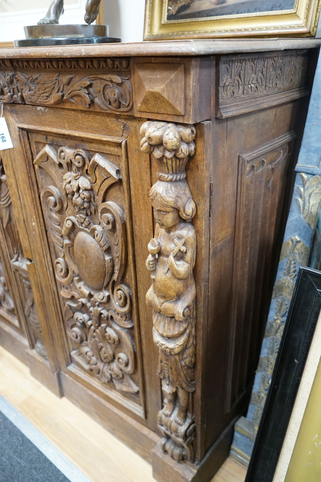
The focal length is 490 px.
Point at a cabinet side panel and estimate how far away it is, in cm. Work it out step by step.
Pixel: (245, 248)
Edges: (207, 448), (264, 110)
Size in pixels = √((264 - 207)² + (448 - 110)²) = 343 px
Real size ≈ 73.8 cm
Depth = focal length · real size / size in pixels = 490 · 73.8 / 343 = 105.4 cm
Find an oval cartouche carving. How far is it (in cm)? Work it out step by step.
Pixel: (89, 260)
Edges: (81, 231), (98, 289)
Size in pixels = √((98 - 81)² + (289 - 231)²) = 60 px
Real size ≈ 13.8 cm
Depth = focal length · real size / size in pixels = 490 · 13.8 / 60 = 112.7 cm
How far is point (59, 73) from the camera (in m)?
0.960
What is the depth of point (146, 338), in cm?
110.4
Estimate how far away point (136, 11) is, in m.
1.279
